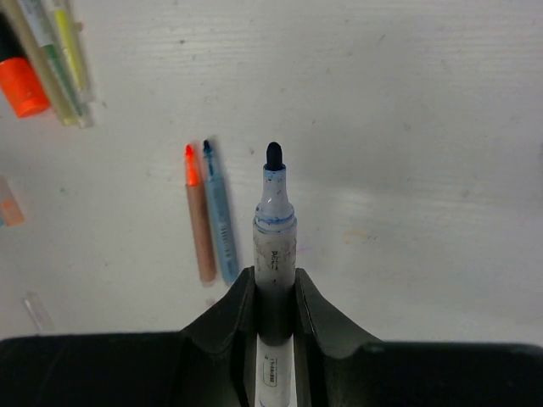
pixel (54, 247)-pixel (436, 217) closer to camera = pixel (436, 217)
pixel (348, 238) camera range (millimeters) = 209
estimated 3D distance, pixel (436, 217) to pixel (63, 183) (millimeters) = 269
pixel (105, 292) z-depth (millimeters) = 298
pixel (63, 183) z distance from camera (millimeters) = 259
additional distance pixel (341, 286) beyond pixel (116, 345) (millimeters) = 191
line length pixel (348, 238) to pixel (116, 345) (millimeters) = 186
